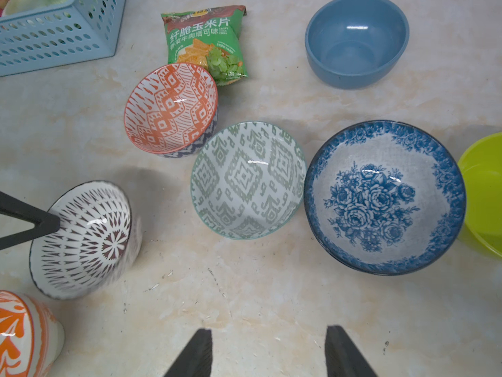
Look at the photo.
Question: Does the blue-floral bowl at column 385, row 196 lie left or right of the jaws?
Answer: Right

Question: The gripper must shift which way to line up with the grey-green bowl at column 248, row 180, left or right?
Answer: Left

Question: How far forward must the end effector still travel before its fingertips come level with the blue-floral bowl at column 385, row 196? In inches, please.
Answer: 5.2 inches

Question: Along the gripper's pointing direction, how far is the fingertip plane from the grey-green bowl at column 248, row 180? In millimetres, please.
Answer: 181 millimetres

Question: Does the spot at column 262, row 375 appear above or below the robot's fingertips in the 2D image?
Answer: Below

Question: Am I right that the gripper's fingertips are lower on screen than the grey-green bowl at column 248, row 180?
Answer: Yes

